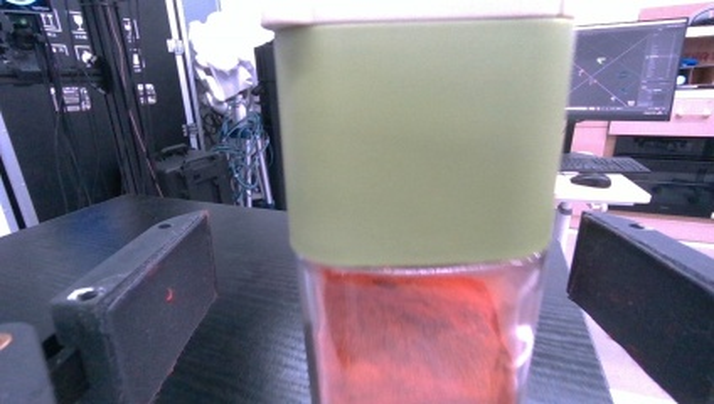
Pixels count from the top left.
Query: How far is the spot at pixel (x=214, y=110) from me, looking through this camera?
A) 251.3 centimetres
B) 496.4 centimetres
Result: A
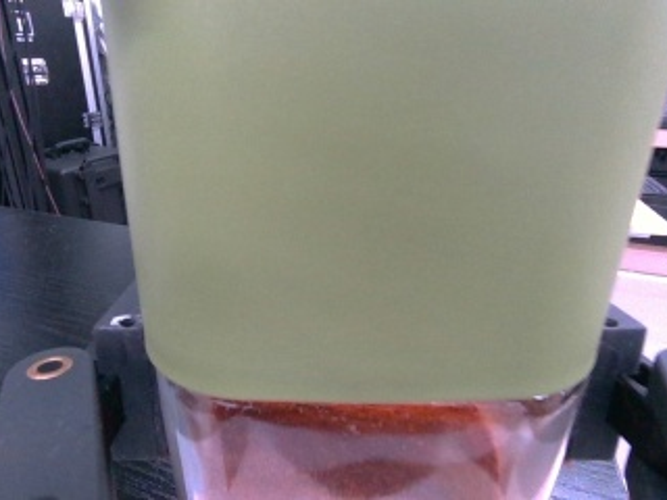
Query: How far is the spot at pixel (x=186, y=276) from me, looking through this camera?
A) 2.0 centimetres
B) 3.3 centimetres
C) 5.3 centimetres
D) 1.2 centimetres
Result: C
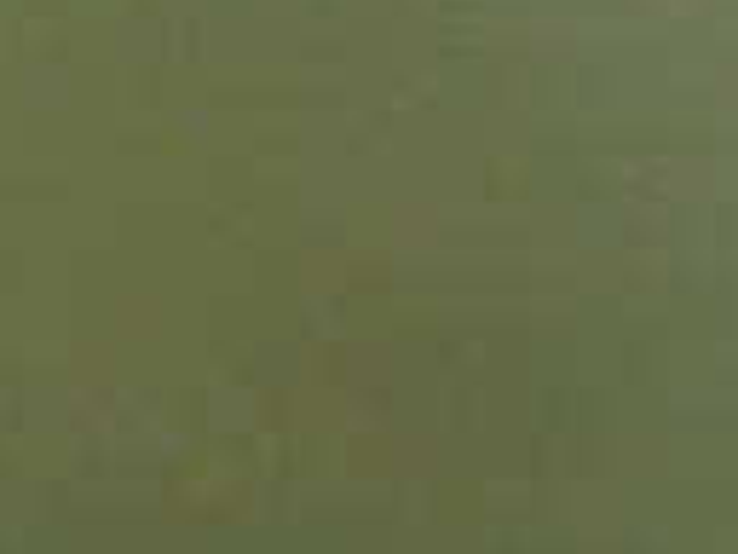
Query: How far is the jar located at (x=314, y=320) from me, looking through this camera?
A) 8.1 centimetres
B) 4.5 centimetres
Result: B
